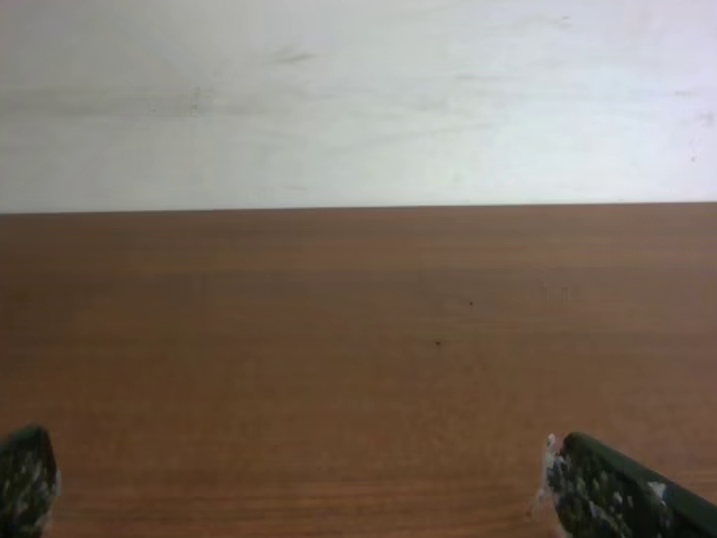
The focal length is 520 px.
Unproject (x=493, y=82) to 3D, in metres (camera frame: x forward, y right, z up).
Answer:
(0.570, 0.143, 0.199)

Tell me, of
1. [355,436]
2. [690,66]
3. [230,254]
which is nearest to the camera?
[355,436]

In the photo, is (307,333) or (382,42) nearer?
(307,333)

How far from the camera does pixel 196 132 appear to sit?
1.915ft

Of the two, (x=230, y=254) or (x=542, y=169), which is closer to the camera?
(x=230, y=254)

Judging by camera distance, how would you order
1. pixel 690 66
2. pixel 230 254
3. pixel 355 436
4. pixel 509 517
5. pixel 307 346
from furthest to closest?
pixel 690 66 > pixel 230 254 > pixel 307 346 > pixel 355 436 > pixel 509 517

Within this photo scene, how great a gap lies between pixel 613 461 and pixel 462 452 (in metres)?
0.244

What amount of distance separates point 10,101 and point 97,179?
122 millimetres

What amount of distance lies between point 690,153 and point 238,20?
52.2cm

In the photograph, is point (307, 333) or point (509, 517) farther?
point (307, 333)

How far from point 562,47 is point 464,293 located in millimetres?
291

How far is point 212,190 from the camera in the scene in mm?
618

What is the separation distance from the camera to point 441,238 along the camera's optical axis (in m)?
0.561

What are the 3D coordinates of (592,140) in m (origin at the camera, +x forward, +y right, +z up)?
(0.605, 0.261, 0.144)

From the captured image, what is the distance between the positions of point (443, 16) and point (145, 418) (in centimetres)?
46.7

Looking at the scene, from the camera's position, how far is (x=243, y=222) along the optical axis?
1.945ft

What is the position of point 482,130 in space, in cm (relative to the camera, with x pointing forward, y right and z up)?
(59.5, 13.7, 15.4)

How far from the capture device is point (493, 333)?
416 mm

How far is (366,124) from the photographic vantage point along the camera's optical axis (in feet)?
1.927

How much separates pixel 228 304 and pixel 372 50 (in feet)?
1.009

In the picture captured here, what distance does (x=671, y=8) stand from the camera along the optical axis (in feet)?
1.775

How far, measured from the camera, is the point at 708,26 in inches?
21.69

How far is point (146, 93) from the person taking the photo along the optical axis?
561mm
